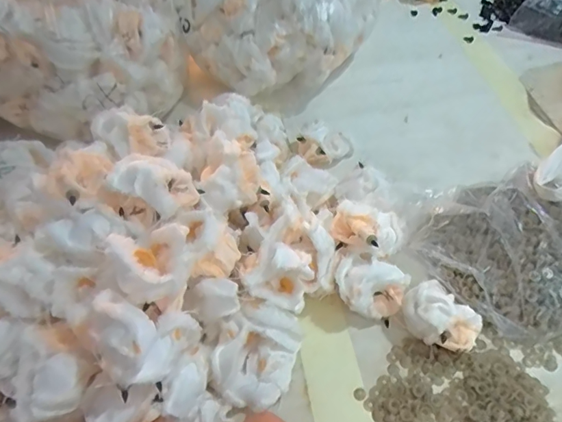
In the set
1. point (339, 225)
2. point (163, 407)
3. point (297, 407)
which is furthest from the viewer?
point (339, 225)

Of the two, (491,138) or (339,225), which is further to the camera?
(491,138)

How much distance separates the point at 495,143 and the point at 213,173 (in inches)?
13.68

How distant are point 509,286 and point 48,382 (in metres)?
0.353

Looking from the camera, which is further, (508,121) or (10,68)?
(508,121)

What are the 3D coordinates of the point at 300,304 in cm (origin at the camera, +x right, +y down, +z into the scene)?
(1.5, 7.1, 34.6)

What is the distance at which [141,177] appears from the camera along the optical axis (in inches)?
12.53

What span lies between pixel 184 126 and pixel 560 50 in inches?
21.27

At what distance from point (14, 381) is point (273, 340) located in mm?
171

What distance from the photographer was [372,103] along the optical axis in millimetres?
581

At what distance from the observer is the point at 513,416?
0.328m

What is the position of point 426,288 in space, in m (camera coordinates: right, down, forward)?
(0.116, 0.062, 0.364)

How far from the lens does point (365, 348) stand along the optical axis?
372 millimetres

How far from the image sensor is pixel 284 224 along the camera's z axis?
1.248 ft

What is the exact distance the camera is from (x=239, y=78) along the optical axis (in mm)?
532

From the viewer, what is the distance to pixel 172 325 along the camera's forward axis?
29.4 cm

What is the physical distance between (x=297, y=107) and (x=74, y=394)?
0.396 m

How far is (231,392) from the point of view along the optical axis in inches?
13.04

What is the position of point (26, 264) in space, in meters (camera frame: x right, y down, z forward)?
(-0.175, 0.037, 0.315)

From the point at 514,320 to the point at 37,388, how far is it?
35.0cm

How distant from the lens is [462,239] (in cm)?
41.0

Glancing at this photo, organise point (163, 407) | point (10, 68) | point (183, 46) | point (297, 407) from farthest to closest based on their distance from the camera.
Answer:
point (183, 46) > point (10, 68) > point (297, 407) > point (163, 407)

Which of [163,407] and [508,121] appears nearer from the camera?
[163,407]
